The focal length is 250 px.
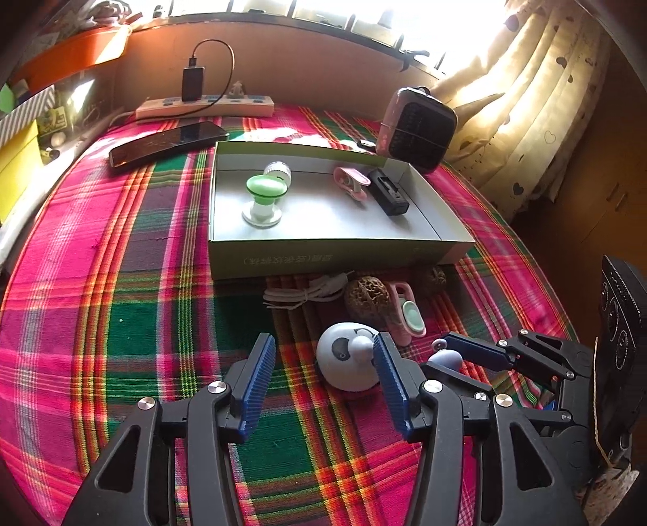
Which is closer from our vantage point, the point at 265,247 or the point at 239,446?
the point at 239,446

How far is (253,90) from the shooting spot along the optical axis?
0.44m

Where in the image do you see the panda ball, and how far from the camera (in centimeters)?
(348, 363), 12.9 centimeters

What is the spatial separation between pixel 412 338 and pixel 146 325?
0.18 m

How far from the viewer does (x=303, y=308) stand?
0.538 ft

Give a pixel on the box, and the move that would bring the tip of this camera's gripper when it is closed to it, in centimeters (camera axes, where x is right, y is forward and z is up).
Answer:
[331,253], offset (0.6, 3.6, 4.9)

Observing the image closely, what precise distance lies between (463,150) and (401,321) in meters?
0.68

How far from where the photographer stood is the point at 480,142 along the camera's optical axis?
537 millimetres

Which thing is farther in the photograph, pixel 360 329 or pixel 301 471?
pixel 360 329

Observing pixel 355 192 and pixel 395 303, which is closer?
pixel 395 303

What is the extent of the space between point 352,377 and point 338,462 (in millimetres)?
51

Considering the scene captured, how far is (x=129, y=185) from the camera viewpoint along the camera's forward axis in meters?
0.19

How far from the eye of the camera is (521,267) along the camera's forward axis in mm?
313

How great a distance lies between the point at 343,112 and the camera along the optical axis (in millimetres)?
535

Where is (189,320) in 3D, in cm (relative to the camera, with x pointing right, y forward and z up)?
(-8.3, 13.6, -2.8)

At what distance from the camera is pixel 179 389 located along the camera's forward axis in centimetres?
11.0

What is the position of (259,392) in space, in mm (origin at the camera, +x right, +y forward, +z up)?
(-24, 84, -44)

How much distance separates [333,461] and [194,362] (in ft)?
0.31

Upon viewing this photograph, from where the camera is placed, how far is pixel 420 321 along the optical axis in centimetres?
15.6
